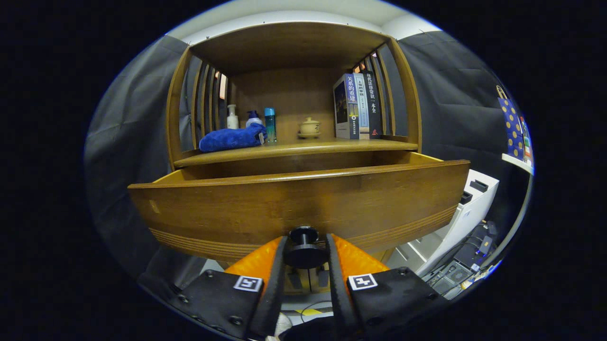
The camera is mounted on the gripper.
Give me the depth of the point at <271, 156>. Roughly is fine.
11 in.
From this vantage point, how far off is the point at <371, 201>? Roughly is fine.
6 in.
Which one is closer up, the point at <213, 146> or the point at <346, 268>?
The point at <346, 268>.
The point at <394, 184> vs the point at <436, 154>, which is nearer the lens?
The point at <394, 184>.
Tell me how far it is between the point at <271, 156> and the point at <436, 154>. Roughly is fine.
49 in.
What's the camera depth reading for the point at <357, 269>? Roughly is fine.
3 in.
